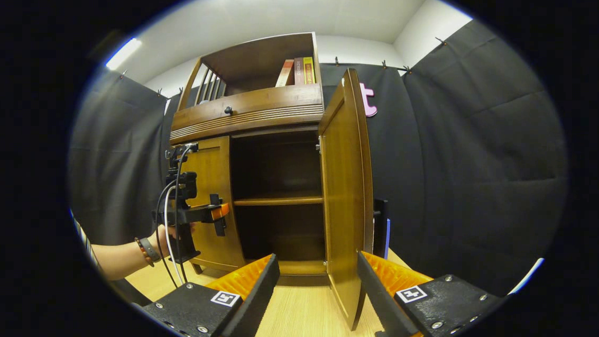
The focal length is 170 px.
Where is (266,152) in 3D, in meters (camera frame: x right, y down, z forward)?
(-0.166, -0.094, 0.838)

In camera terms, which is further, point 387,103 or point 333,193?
point 387,103

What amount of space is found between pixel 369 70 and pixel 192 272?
5.854 ft

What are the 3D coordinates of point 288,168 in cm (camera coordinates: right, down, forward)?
(-5.2, 0.0, 82.2)

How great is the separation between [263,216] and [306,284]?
0.455 meters

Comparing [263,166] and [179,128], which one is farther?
[263,166]

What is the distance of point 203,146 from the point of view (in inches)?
19.83

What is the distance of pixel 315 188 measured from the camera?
799 mm

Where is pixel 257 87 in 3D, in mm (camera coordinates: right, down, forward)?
(-275, -585, 933)

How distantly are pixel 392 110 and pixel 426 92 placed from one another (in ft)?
1.064

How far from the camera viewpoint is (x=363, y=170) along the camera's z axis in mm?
153

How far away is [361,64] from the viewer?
3.217ft

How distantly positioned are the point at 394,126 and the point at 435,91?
1.439ft

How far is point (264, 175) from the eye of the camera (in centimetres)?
83.4

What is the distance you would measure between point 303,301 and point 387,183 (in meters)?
0.835

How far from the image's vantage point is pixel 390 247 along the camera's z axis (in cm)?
87.7

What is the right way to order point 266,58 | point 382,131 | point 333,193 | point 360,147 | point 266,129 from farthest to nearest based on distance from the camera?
point 382,131 > point 266,58 > point 266,129 > point 333,193 > point 360,147

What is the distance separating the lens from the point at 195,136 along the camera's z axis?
1.665 ft

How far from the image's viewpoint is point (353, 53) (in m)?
1.025

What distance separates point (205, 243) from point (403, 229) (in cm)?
108.9

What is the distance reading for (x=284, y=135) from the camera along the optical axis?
0.530 metres

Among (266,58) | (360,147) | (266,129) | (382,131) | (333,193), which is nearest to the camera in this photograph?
(360,147)

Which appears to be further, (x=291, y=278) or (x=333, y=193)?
(x=291, y=278)
